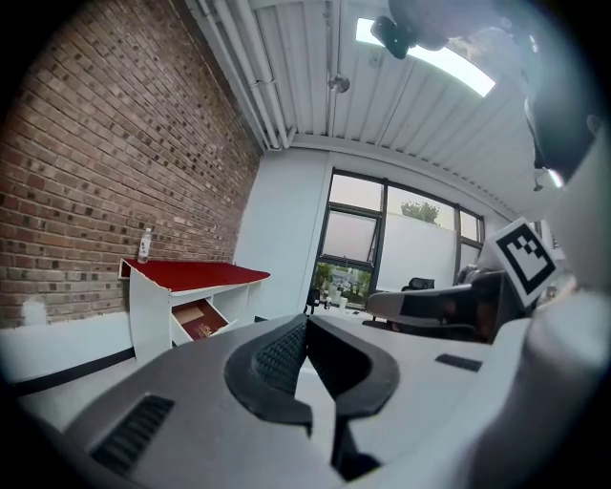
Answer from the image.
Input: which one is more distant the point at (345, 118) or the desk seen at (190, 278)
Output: Comparing how far the point at (345, 118) and the desk seen at (190, 278) are from the camera, the farther is the point at (345, 118).
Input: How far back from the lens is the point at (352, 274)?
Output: Relative to the camera, the point at (352, 274) sits at a depth of 6.9 feet.
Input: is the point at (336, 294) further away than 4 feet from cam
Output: yes
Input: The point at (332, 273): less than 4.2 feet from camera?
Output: no
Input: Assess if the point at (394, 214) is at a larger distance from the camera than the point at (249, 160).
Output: yes
